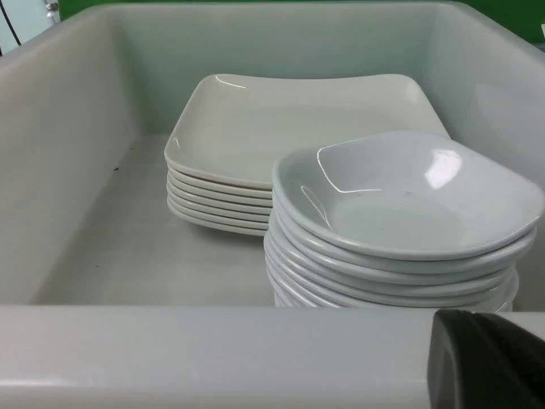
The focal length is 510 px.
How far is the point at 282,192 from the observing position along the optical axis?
252mm

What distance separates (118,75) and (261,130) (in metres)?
0.193

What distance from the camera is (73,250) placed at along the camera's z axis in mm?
417

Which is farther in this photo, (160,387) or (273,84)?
(273,84)

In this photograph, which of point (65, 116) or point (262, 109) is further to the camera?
point (262, 109)

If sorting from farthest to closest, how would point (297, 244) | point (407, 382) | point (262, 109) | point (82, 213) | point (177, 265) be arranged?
point (262, 109) > point (82, 213) > point (177, 265) > point (297, 244) > point (407, 382)

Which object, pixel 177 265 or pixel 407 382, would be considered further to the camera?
pixel 177 265

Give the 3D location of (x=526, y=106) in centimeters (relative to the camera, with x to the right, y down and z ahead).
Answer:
(18.0, -6.9, 36.4)

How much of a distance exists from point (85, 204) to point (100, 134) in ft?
0.268

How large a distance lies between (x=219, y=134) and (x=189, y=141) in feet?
0.117

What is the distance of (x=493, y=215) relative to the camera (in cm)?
25.0

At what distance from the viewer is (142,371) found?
0.423ft

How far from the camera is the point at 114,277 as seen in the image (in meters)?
0.386

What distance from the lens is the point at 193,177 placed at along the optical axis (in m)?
0.385

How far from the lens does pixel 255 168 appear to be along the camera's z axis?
416 mm

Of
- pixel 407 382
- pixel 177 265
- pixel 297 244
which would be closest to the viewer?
pixel 407 382

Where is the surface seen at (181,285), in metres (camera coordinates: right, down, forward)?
(-0.067, 0.060, 0.378)

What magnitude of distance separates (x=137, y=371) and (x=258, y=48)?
19.54 inches

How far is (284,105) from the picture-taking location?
0.526 m

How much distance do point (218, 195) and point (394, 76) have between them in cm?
27.0

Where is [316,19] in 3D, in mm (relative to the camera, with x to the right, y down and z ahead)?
(48, -200, 559)

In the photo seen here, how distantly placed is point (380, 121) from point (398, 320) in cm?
38.2

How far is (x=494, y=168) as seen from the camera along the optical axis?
0.271 m
